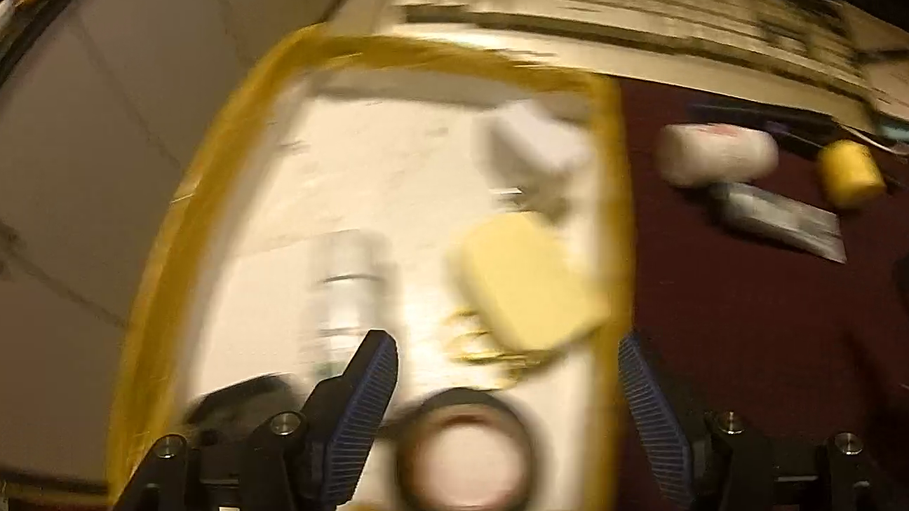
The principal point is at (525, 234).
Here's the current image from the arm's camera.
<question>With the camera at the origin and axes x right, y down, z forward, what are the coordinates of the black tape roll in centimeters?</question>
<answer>[-1.6, 9.2, 14.8]</answer>
